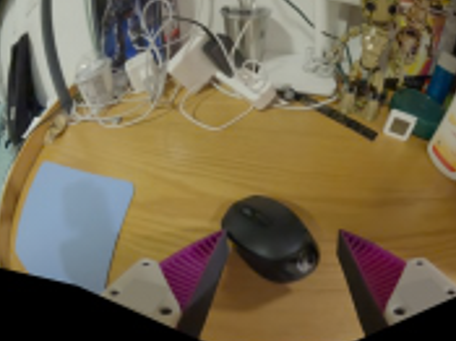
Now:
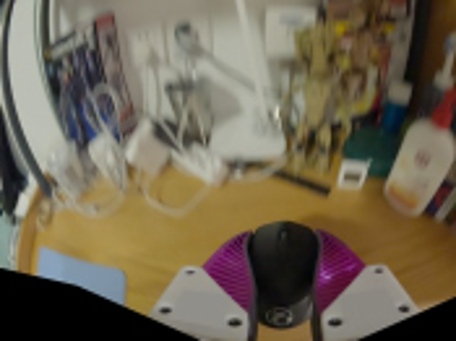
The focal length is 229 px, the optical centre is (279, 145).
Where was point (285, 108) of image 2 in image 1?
[341, 49]
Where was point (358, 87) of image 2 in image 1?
[411, 48]
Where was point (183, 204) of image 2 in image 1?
[220, 122]
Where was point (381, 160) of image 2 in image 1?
[427, 120]
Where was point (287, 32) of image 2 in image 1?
out of view
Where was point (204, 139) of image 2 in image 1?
[254, 66]
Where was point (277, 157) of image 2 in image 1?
[326, 94]
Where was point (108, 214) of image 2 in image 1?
[132, 126]
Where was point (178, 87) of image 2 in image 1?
[235, 12]
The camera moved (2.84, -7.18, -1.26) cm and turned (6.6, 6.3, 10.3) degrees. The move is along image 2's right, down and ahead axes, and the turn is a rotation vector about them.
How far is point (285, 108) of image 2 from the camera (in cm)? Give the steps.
In image 1: (341, 49)
Lens distortion: too large to triangulate
Depth by eye ≈ 40.5 cm
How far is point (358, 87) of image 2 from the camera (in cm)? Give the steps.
In image 1: (411, 48)
Lens distortion: too large to triangulate
Depth by eye ≈ 43.1 cm
